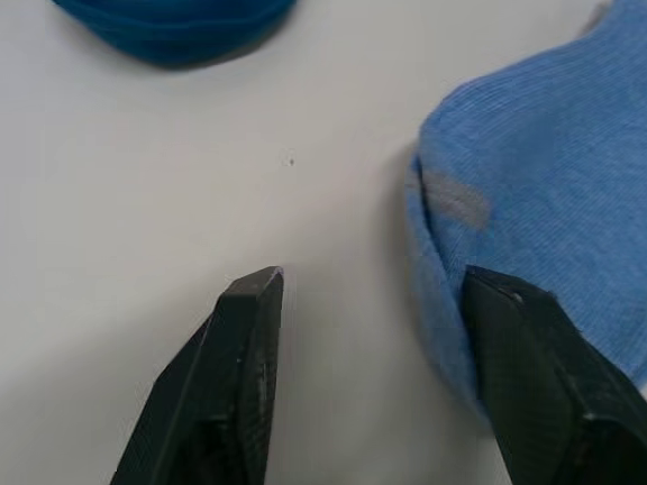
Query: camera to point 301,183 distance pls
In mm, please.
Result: About 124 mm.
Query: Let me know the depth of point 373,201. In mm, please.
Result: It's about 121 mm away.
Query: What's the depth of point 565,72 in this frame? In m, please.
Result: Roughly 0.121 m.
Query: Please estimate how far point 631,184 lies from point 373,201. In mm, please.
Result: Approximately 70 mm.
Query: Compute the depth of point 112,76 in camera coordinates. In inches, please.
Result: I'd estimate 5.4 in.
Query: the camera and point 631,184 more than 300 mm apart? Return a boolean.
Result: False
